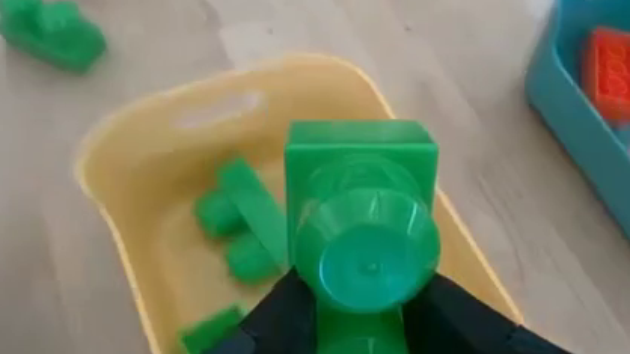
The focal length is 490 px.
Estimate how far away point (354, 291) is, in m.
0.09
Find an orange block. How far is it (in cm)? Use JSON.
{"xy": [614, 68], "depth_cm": 32.0}
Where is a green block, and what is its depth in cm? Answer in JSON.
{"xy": [44, 29], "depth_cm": 29.9}
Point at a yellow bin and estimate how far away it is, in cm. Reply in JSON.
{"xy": [154, 151], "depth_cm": 24.0}
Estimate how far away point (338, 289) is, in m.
0.09
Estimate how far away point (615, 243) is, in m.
0.29
